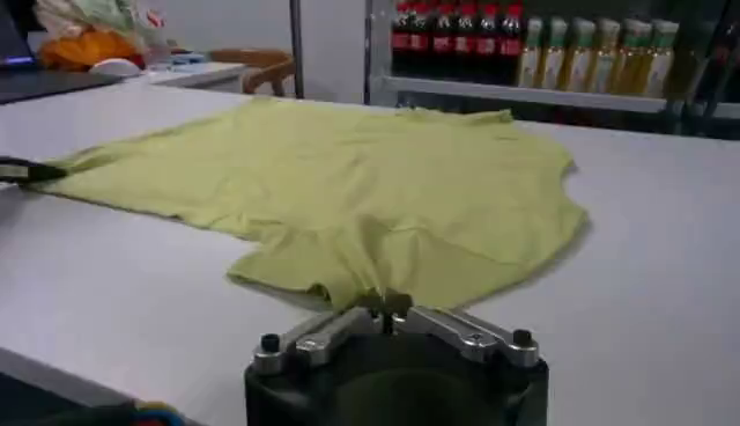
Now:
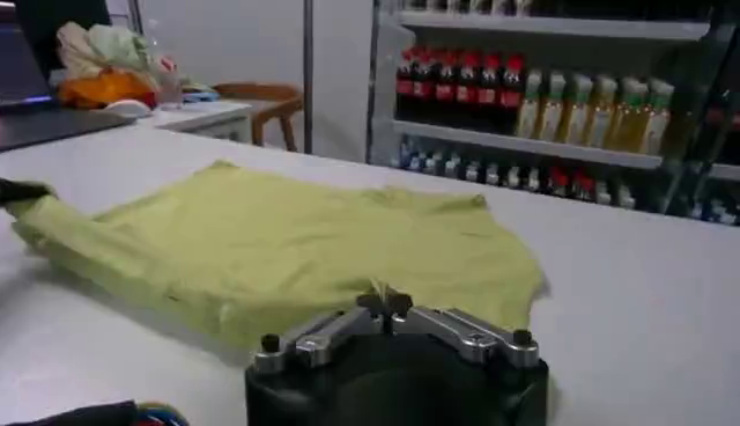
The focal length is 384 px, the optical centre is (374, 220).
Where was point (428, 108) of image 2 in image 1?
[426, 61]
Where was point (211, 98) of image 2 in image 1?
[201, 60]
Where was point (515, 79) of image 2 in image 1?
[515, 26]
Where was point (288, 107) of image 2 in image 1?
[280, 70]
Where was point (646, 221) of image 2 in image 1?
[669, 144]
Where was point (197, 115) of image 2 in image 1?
[191, 73]
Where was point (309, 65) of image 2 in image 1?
[297, 27]
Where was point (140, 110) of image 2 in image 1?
[129, 69]
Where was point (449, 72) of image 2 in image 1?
[446, 22]
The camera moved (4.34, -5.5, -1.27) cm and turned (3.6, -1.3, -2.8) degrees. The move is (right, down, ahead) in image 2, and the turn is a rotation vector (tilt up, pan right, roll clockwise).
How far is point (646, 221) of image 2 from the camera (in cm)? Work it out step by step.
Match in image 1: (669, 144)
Lens distortion: small
Corrected for the turn = (669, 144) rotated by (-3.6, 1.3, 2.8) degrees = (683, 182)
Parallax in y = 182 - 221 = -39 px
Pixels from centre = 182 - 220 = -38 px
Depth = (focal length * move down - pixels from centre * move ahead) / parallax = (384 * (-5.5) - (-38) * (-1.27)) / (-39) = (-2112 - 48.26) / (-39) = -2160.26 / (-39) = 55.4 cm
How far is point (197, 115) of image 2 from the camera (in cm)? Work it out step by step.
Match in image 1: (191, 73)
Lens distortion: small
Corrected for the turn = (191, 73) rotated by (-3.6, 1.3, 2.8) degrees = (212, 93)
Parallax in y = 93 - 115 = -22 px
Pixels from centre = 93 - 220 = -127 px
Depth = (focal length * move down - pixels from centre * move ahead) / parallax = (384 * (-5.5) - (-127) * (-1.27)) / (-22) = (-2112 - 161.29) / (-22) = -2273.29 / (-22) = 103.3 cm
